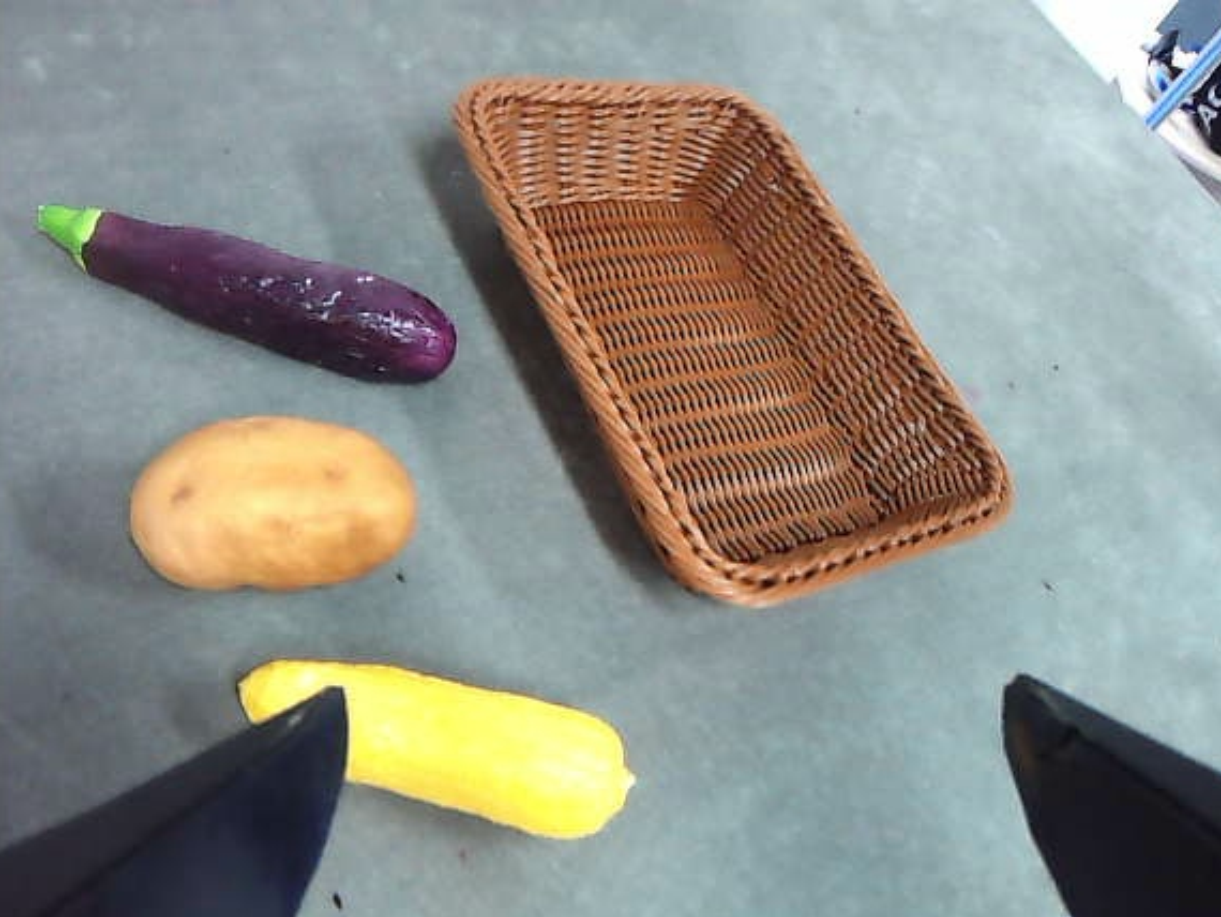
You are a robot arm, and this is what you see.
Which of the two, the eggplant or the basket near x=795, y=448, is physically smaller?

eggplant

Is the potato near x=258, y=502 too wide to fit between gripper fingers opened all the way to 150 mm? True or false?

false

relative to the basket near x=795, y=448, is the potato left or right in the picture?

left

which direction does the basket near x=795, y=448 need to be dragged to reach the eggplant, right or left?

left

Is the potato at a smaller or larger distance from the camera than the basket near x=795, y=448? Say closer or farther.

closer

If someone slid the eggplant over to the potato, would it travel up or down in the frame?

down

